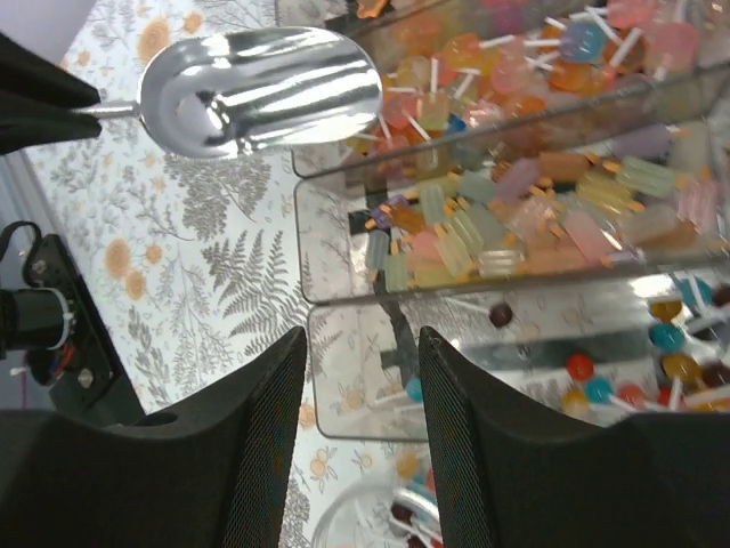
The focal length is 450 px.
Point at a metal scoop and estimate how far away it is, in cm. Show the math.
Position in the image: (221, 96)
Endpoints: (93, 115), (376, 73)
Size in pixels = sqrt((376 - 93)^2 + (115 - 73)^2) = 286 px
True size ≈ 13.1 cm
Depth = focal length * true size / size in pixels = 450 * 13.1 / 286 = 20.6 cm
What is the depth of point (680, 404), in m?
0.225
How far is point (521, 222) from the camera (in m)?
0.265
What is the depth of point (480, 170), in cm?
28.4
